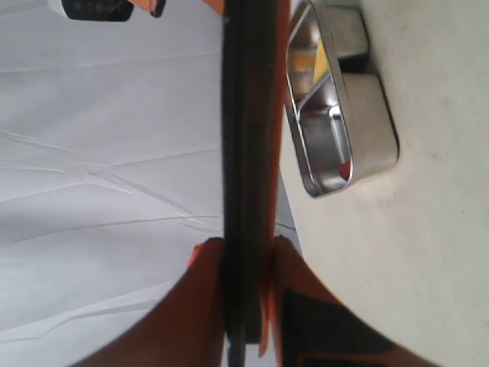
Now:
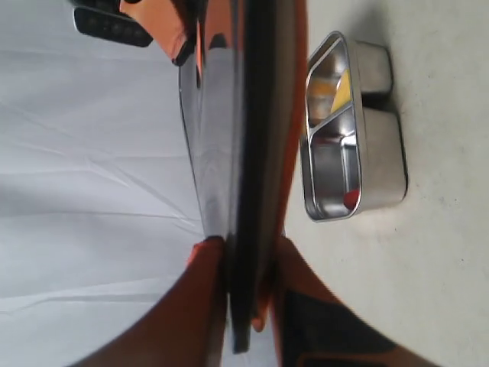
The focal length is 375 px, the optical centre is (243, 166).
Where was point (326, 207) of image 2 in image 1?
[324, 182]
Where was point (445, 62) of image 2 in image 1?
[417, 12]
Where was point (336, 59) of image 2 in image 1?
[311, 28]
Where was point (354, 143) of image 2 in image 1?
[339, 112]
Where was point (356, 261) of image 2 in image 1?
[362, 230]
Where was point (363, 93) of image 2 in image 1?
[340, 59]
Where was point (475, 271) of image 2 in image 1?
[477, 222]
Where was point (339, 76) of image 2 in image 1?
[316, 45]
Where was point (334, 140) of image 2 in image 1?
[322, 112]
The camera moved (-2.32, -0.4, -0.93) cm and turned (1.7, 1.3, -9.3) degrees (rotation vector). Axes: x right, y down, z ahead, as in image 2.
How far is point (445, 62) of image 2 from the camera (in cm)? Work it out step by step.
Match in image 1: (417, 12)
Lens distortion: small
With the camera's turn undone = (417, 12) rotated by (-1.7, -1.3, 9.3) degrees = (426, 55)
Shift in x = 426 - 445 = -19 px
Pixels from centre = 426 - 243 = 183 px
Depth = (focal length * move right - pixels from centre * move ahead) / shift = (375 * (-2.32) - 183 * (-0.93)) / (-19) = (-870 - (-170.19)) / (-19) = -699.81 / (-19) = 36.8 cm
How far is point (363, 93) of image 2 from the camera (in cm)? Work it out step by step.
Match in image 1: (340, 59)
Lens distortion: small
With the camera's turn undone = (340, 59) rotated by (-1.7, -1.3, 9.3) degrees = (345, 88)
Shift in x = 345 - 363 = -18 px
Pixels from centre = 345 - 243 = 102 px
Depth = (focal length * move right - pixels from centre * move ahead) / shift = (375 * (-2.32) - 102 * (-0.93)) / (-18) = (-870 - (-94.86)) / (-18) = -775.14 / (-18) = 43.1 cm
